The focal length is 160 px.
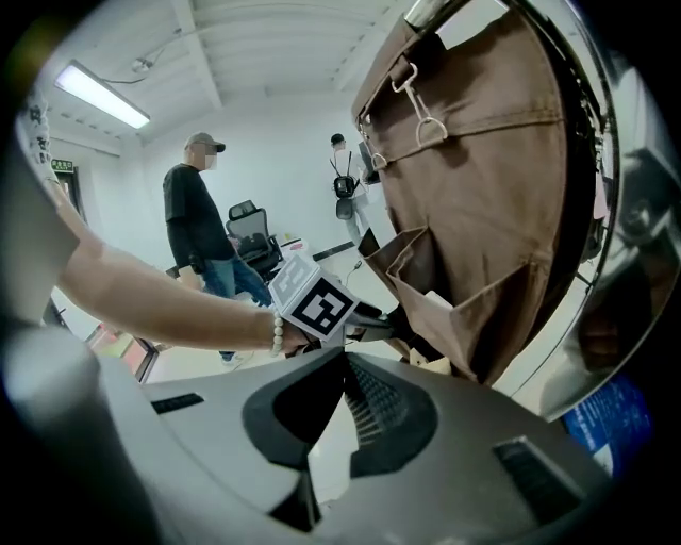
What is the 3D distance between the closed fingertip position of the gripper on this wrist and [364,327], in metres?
0.120

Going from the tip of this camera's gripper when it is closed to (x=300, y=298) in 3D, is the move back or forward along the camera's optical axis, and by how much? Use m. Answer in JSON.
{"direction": "forward", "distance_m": 0.049}

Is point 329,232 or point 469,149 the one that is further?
point 329,232

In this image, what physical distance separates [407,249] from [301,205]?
7.494 feet

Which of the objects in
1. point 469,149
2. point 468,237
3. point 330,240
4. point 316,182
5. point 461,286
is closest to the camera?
point 469,149

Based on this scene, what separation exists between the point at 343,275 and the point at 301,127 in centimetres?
217.2

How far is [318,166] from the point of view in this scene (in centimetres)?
204.6

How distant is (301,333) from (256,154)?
8.177ft

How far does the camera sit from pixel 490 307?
7.4 cm

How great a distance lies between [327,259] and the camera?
242.1 centimetres

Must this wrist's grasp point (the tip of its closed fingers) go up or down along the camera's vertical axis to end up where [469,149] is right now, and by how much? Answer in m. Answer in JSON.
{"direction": "up", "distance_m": 0.132}

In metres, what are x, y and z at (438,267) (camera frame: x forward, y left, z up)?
(0.164, -0.108, 0.003)

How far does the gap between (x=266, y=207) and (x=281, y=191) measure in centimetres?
30.1

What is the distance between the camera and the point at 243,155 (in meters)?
1.666

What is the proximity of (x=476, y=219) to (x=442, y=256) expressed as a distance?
0.063 meters

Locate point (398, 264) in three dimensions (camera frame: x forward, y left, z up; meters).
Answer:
(0.156, -0.056, 0.006)

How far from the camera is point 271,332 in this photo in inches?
7.80

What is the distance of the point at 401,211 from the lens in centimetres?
19.6

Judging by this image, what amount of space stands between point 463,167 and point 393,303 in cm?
131.3

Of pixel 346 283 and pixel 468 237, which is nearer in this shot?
pixel 468 237

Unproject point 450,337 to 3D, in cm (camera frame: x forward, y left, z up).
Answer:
(9.2, -7.3, -4.6)

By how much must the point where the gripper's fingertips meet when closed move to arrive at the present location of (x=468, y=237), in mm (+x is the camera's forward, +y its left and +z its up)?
(4, -110, 80)

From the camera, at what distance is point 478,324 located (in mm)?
79

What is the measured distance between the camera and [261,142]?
168.3 cm

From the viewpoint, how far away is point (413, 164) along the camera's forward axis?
0.133 m

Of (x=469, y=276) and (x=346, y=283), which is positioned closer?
(x=469, y=276)

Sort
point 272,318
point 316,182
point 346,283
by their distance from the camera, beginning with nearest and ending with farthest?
point 272,318, point 346,283, point 316,182
